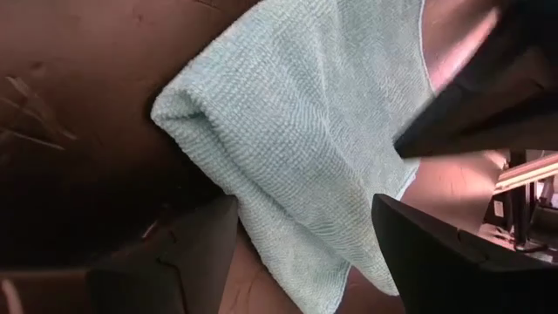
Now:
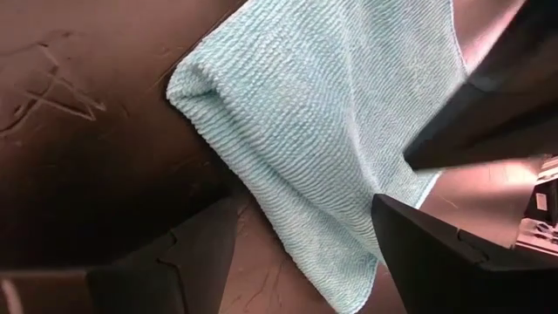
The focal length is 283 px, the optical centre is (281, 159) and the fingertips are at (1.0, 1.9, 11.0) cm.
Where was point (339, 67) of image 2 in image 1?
[314, 88]
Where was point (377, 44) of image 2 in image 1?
[351, 66]
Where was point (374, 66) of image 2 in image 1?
[348, 86]
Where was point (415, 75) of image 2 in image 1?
[386, 94]
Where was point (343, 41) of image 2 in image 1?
[319, 64]
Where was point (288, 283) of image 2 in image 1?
[262, 294]
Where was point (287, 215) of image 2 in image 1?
[266, 229]
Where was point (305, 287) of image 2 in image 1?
[280, 297]
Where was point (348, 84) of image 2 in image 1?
[323, 102]
